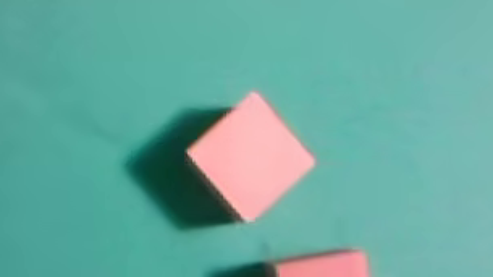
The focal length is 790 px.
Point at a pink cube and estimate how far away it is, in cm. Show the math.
Location: (249, 157)
Edges: (218, 120), (282, 195)
Apparent span = √((282 - 218)² + (195 - 120)²) = 99 px
Physical span ≈ 3.3 cm
Depth = focal length · physical span / apparent span = 790 · 3.3 / 99 = 26.3 cm
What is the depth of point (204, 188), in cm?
28.3
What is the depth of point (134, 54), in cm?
28.1
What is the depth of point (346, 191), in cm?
29.2
